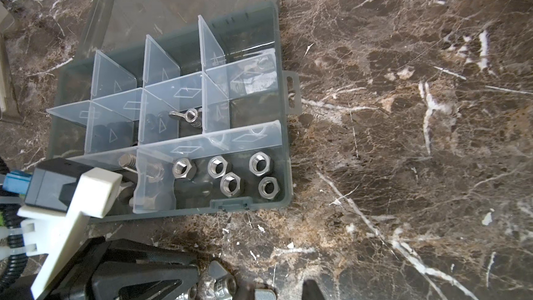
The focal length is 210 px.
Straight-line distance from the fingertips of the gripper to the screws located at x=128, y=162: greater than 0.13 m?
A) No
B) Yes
B
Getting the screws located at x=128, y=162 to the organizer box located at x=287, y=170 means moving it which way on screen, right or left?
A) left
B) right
B
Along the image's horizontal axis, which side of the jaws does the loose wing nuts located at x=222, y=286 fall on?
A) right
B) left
B
